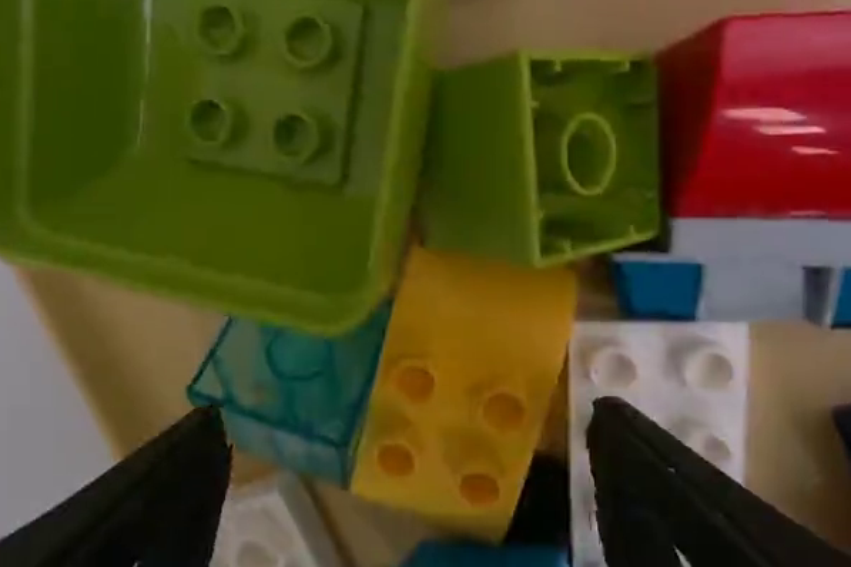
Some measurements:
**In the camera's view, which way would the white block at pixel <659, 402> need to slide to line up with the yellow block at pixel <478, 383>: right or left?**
Left.

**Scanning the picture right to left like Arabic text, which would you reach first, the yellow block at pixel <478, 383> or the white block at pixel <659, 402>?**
The white block.

